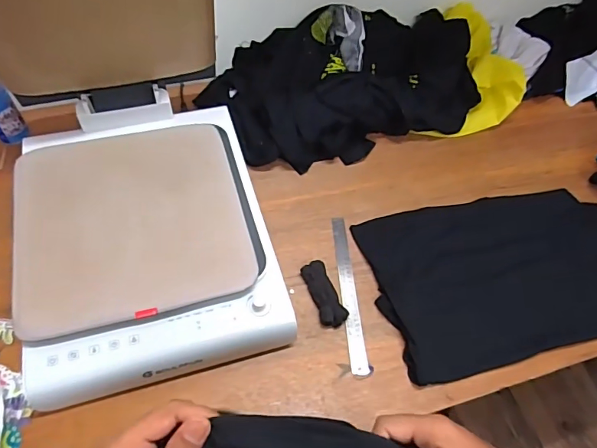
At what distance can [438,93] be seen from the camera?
42.61 inches

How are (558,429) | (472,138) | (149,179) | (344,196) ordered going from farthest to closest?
1. (558,429)
2. (472,138)
3. (344,196)
4. (149,179)

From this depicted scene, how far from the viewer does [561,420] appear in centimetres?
151.6

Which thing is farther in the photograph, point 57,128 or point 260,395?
point 57,128

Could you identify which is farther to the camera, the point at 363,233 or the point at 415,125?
the point at 415,125

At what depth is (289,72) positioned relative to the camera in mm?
1015

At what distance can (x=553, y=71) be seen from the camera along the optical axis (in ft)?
3.861

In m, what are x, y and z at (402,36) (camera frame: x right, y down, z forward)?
(0.257, -0.461, 1.122)

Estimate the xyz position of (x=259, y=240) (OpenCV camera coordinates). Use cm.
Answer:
(-7.1, 3.1, 80.6)

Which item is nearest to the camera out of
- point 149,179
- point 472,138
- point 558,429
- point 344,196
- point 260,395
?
point 260,395

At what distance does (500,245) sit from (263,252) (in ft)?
1.552

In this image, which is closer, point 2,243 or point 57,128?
point 2,243

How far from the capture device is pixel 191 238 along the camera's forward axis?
0.795m

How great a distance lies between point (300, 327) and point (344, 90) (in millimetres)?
510

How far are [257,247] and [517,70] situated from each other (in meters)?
0.759

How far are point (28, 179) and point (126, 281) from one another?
10.67 inches

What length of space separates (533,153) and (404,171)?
13.29 inches

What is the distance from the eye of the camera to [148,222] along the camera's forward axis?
79.9 cm

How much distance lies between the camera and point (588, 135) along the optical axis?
1.124 metres

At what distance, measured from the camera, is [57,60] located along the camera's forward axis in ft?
2.718

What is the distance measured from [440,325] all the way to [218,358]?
399 millimetres

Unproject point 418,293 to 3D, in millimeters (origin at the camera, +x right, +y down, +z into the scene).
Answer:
(220, 128, 822)

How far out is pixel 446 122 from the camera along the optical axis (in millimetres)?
1077
